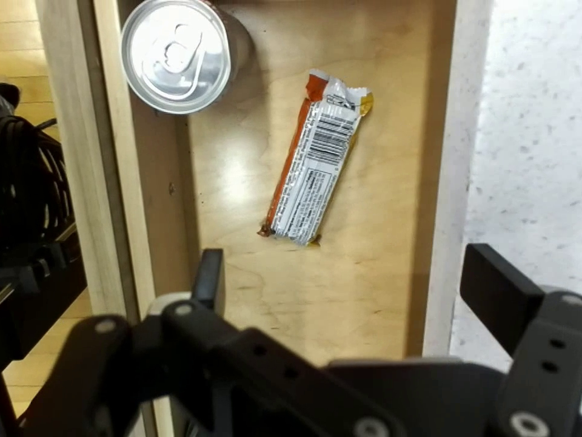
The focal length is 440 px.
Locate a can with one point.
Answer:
(176, 57)

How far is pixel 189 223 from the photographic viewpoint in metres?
0.348

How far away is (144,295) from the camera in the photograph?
267 millimetres

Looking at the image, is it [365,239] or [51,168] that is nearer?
[365,239]

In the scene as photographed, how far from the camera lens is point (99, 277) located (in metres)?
0.245

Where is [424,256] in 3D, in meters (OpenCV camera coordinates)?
(0.105, 0.030, 0.358)

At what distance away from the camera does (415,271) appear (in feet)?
1.192

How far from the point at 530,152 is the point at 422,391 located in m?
0.123

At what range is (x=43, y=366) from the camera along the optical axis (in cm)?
126.5

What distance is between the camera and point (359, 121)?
0.986ft

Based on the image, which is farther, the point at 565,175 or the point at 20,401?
the point at 20,401

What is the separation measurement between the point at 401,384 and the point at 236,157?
0.856ft

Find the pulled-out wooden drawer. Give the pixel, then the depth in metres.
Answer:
(130, 182), 0.242 metres

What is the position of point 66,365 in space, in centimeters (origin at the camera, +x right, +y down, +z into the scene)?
(-4.7, 3.0, 8.9)

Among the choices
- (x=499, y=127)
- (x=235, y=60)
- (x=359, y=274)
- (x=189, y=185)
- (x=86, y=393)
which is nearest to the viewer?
(x=86, y=393)

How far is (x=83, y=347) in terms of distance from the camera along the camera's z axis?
0.312 ft

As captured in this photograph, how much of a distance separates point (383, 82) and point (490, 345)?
7.40 inches

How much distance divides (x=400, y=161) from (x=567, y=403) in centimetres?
26.9

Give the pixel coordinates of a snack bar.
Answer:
(317, 161)

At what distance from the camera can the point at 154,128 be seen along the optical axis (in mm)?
270
